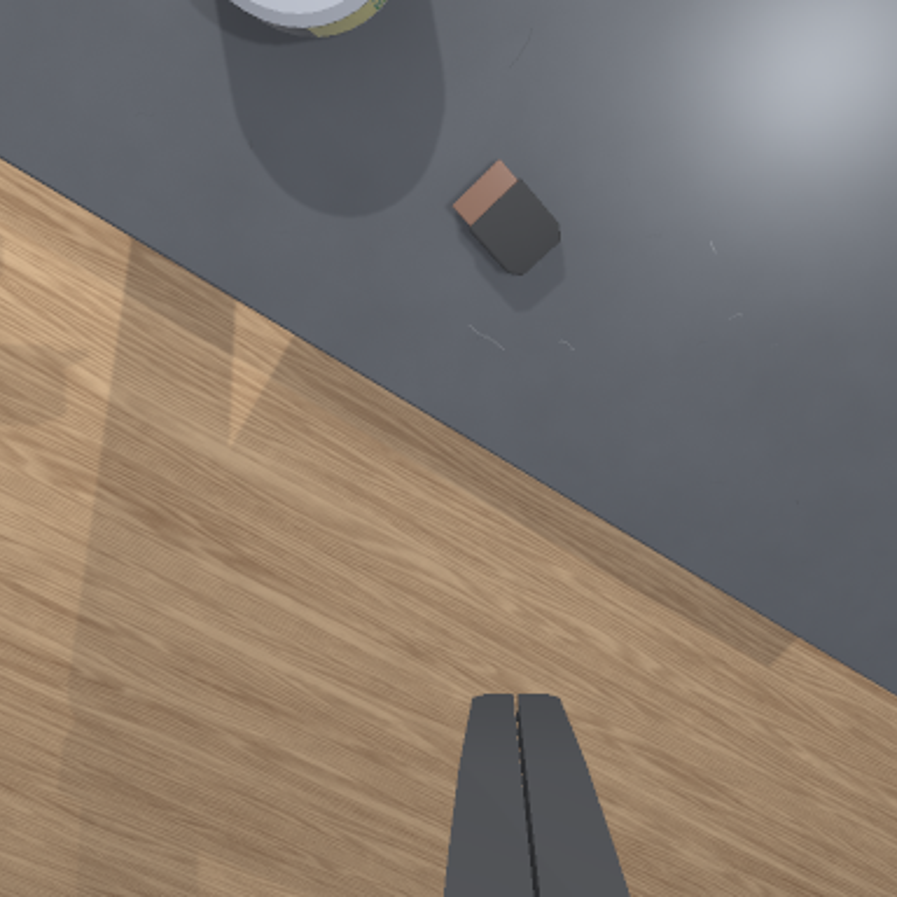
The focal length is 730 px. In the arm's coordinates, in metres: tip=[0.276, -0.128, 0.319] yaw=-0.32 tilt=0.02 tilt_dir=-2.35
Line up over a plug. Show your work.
Plug: at (508, 220)
Where the gripper would land: (485, 350)
Offset right in the image ~ 0.009 m
Offset up in the image ~ 0.063 m
Image right, in the arm's axes = (cos(yaw), sin(yaw)) = (cos(-0.32), sin(-0.32)) = (0.949, -0.315)
Image up, in the arm's axes = (-sin(yaw), cos(yaw)) = (0.315, 0.949)
Move = offset right * image right + offset up * image up = 0.009 * (0.949, -0.315) + 0.063 * (0.315, 0.949) = (0.028, 0.057) m
New position = tip + move = (0.276, -0.128) + (0.028, 0.057) = (0.304, -0.071) m
Distance to move = sqrt(0.028**2 + 0.057**2) = 0.064 m
Already lined up (within 0.02 m)? 0.064 >= 0.02, so no
